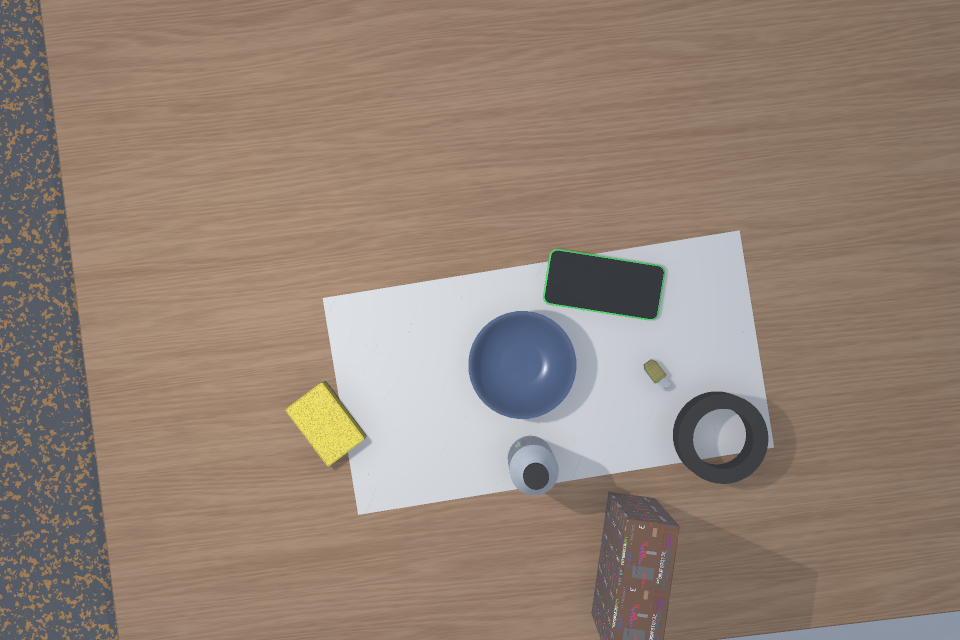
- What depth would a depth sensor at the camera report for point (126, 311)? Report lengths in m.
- 1.70m.
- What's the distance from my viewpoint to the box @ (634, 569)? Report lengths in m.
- 1.49m.
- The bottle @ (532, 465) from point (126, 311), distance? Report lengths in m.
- 0.57m.
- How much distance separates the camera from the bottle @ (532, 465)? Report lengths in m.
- 1.52m.
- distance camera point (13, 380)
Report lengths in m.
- 2.33m.
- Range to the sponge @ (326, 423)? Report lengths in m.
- 1.66m.
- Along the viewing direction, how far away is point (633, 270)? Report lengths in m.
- 1.69m.
